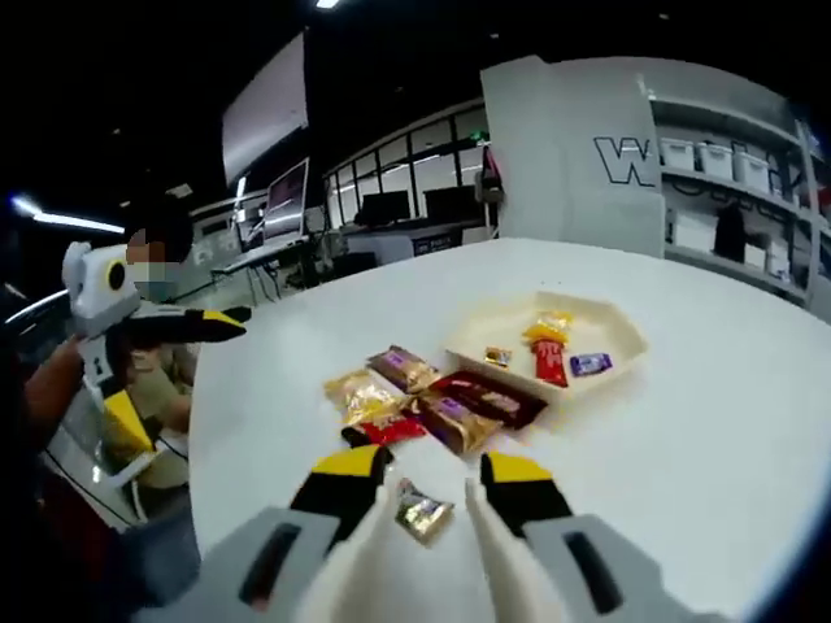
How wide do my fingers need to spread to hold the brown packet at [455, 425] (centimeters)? around 3.2 cm
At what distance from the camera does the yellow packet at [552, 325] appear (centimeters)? around 28.3 cm
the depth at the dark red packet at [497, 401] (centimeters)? around 19.7 cm
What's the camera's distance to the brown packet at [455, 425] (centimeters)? around 18.0 cm
